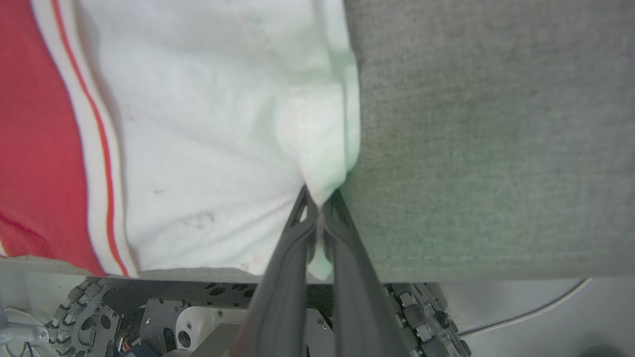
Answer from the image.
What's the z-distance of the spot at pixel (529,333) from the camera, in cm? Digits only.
35.2
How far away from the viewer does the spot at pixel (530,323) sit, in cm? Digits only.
34.4
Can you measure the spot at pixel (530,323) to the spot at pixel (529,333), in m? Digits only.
0.025
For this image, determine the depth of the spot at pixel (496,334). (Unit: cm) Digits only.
36.5
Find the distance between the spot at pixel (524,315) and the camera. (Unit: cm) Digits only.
34.5
